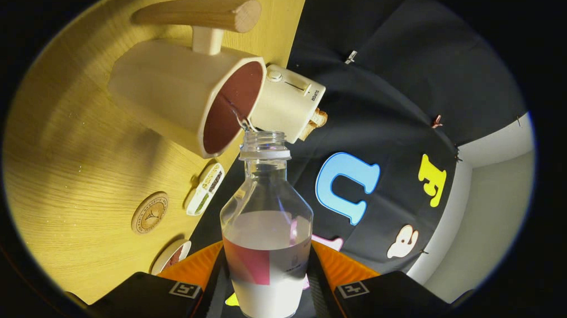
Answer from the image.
Is the round coaster seen at x=149, y=212 less than 42 cm away from where the picture was taken? Answer yes or no.
Yes.
Taking depth into account, what's the distance between pixel x=419, y=182 and the cup seen at x=188, y=94? No need to be exact.
About 120 cm.
Which object lies further away from the lens, pixel x=257, y=173 or the toaster seen at x=289, y=104?
The toaster seen at x=289, y=104, I'd say.
Guess how far the bottle seen at x=267, y=226 is from the lens. No need to be exact.
Maybe 10 cm.
What margin of depth does pixel x=419, y=182 have over pixel x=181, y=76? No need to be exact.
Close to 80 cm.
what depth is the cup seen at x=188, y=94 at
No need to be exact.
Somewhere near 8 cm.
is pixel x=392, y=235 further away than 40 cm from cam
Answer yes or no.
Yes.
